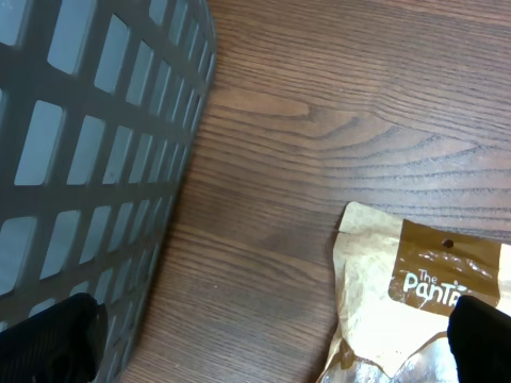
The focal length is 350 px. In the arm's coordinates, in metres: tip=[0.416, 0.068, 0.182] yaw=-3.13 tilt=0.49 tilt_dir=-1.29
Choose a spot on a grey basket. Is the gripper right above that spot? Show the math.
Grey basket: pixel (69, 80)
Going straight down, the gripper lands at: (297, 238)
Error right in the picture: about -0.066 m
Error up in the picture: about 0.071 m
Picture right, in the arm's axes = (cos(yaw), sin(yaw)) = (cos(-3.13), sin(-3.13)) = (-1.000, -0.012)
Picture up, in the arm's axes = (-sin(yaw), cos(yaw)) = (0.012, -1.000)
Move = error right * picture right + error up * picture up = -0.066 * (-1.000, -0.012) + 0.071 * (0.012, -1.000) = (0.067, -0.070) m
New position = tip + move = (0.416, 0.068) + (0.067, -0.070) = (0.483, -0.002) m
Distance to move = sqrt(0.067^2 + (-0.070)^2) = 0.097 m
Lined up (within 0.02 m)? 0.097 >= 0.02, so no
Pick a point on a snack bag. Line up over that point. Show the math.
Snack bag: pixel (408, 266)
Going straight down, the gripper lands at: (297, 238)
Error right in the picture: about 0.079 m
Error up in the picture: about -0.015 m
Picture right, in the arm's axes = (cos(yaw), sin(yaw)) = (cos(-3.13), sin(-3.13)) = (-1.000, -0.012)
Picture up, in the arm's axes = (-sin(yaw), cos(yaw)) = (0.012, -1.000)
Move = error right * picture right + error up * picture up = 0.079 * (-1.000, -0.012) + (-0.015) * (0.012, -1.000) = (-0.079, 0.014) m
New position = tip + move = (0.416, 0.068) + (-0.079, 0.014) = (0.337, 0.082) m
Distance to move = sqrt((-0.079)^2 + 0.014^2) = 0.080 m
Lined up already (within 0.02 m)? 0.080 >= 0.02, so no
